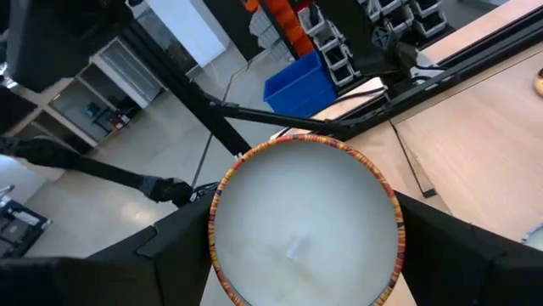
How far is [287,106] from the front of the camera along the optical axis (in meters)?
2.292

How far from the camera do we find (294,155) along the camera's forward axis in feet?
0.270

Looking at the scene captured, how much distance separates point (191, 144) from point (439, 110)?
12.158 feet

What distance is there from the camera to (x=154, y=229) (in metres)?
0.071

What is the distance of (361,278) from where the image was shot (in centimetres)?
8.0

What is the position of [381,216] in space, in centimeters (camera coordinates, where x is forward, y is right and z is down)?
(8.0, 3.2, 1.8)

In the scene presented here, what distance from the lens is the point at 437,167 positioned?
0.268m

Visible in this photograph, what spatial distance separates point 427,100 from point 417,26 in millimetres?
1801

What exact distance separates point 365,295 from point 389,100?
0.572 m

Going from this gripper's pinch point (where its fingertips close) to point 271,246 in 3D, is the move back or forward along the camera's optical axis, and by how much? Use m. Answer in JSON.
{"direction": "back", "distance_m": 0.025}

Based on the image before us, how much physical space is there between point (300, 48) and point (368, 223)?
8.960 feet

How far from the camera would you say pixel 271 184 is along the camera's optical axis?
0.084 meters

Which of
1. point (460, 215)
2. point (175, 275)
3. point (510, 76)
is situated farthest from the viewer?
point (510, 76)

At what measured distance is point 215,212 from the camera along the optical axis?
0.084 meters

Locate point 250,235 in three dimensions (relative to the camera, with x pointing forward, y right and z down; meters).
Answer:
(0.084, -0.007, 0.025)

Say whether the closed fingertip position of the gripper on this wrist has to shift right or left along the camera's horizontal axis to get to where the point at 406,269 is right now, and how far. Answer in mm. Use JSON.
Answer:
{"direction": "right", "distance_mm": 32}

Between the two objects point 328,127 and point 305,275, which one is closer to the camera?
point 305,275

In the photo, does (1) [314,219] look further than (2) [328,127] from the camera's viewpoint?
No

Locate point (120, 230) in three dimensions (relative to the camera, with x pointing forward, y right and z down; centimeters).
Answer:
(305.2, -170.7, 85.0)

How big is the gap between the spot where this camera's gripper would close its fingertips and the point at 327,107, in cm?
67.3

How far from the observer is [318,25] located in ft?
6.691

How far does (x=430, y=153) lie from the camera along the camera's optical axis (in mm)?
284

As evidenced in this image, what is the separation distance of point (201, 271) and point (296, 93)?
2.232m

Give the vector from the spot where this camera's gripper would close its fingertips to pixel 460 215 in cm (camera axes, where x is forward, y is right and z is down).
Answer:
(11.6, 14.5, 3.2)

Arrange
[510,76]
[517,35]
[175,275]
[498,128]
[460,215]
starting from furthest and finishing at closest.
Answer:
[517,35] → [510,76] → [498,128] → [460,215] → [175,275]

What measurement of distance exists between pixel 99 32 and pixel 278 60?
270.5 cm

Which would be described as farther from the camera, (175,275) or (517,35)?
(517,35)
